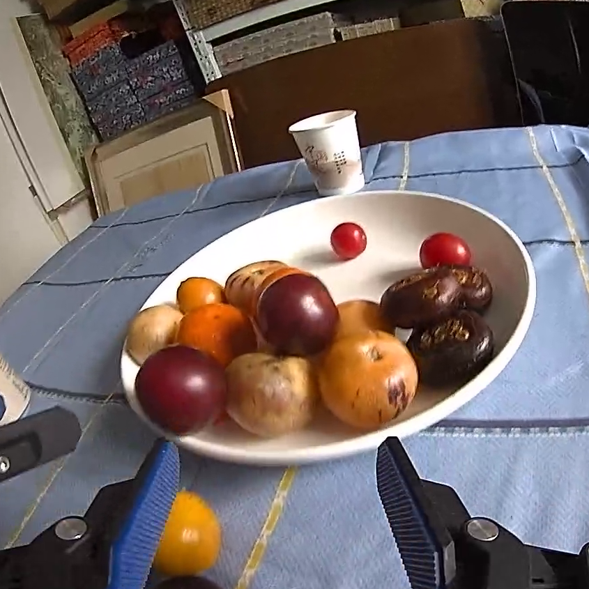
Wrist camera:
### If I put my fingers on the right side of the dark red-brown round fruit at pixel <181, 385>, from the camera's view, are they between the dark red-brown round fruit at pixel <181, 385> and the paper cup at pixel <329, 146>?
Yes.

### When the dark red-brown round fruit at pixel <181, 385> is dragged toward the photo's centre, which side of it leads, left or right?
Right.

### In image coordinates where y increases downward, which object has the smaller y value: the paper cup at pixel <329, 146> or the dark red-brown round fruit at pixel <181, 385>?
The paper cup.

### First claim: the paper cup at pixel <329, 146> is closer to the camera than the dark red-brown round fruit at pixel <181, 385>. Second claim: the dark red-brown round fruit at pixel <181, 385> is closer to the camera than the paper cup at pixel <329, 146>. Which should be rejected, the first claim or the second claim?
The first claim.

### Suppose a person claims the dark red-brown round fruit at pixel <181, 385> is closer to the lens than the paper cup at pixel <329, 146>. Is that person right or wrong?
Right.

